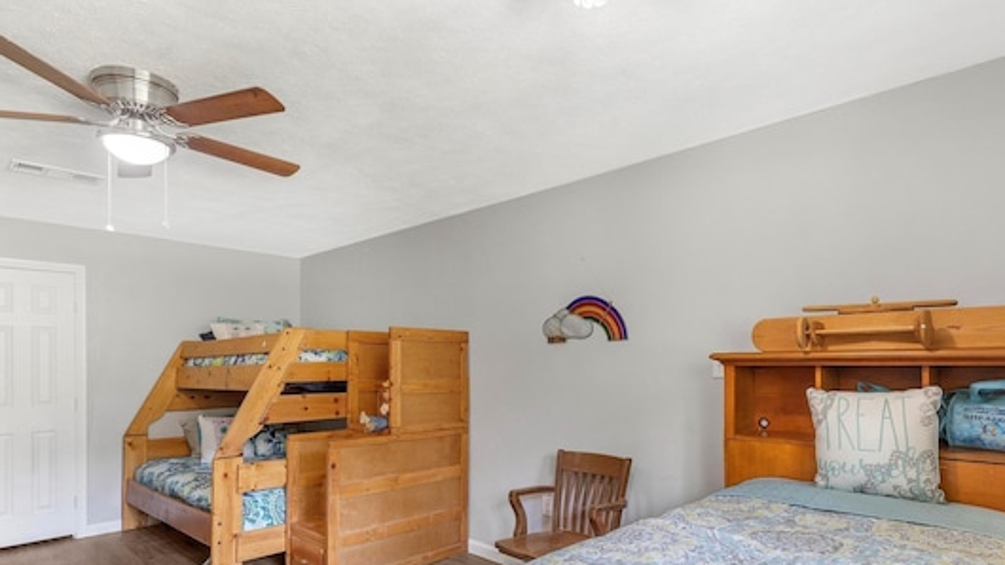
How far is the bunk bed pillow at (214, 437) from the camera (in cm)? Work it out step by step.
Edges: (227, 416), (203, 464)
Real size ≈ 42.5 cm
Size in the image = sqrt((227 - 203)^2 + (464 - 416)^2) = 54 px
Focal length ≈ 570 px
Distance = focal length * real size / size in the image = 570 * 42.5 / 54 = 448.6 cm
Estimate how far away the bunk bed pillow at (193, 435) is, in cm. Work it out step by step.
Edges: (198, 415), (199, 461)
Real size ≈ 40.2 cm
Size in the image = sqrt((199 - 198)^2 + (461 - 415)^2) = 46 px
Distance = focal length * real size / size in the image = 570 * 40.2 / 46 = 498.1 cm
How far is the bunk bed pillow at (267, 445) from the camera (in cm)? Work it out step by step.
Edges: (244, 448), (285, 447)
Real size ≈ 31.8 cm
Size in the image = sqrt((285 - 244)^2 + (448 - 447)^2) = 41 px
Distance = focal length * real size / size in the image = 570 * 31.8 / 41 = 442.1 cm
